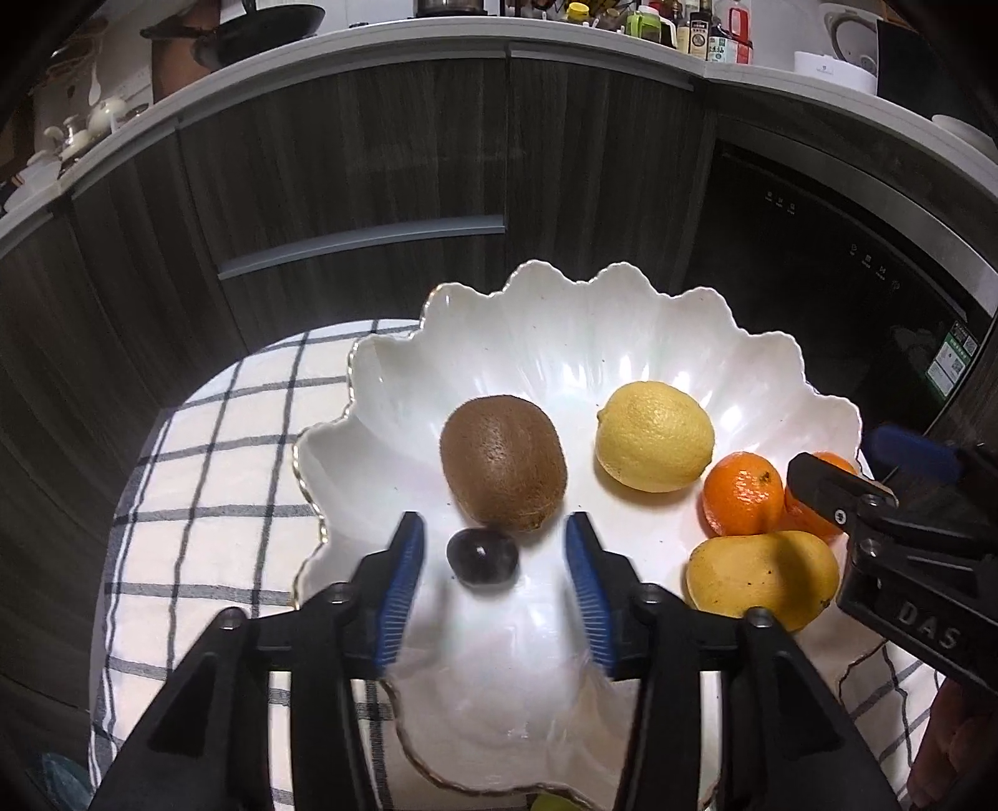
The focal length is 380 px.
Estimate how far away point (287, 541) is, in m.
0.179
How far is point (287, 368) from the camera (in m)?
0.274
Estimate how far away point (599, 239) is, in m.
0.688
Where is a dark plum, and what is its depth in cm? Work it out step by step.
Position in the image: (479, 556)
Edge pixels: (447, 557), (518, 557)
Size in the image = 518 - 447 = 71 px
Physical size ≈ 2.8 cm
Depth = focal length × physical size / size in the image = 380 × 2.8 / 71 = 15.0 cm
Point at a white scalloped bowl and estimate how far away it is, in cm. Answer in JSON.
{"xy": [504, 705], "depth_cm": 11.6}
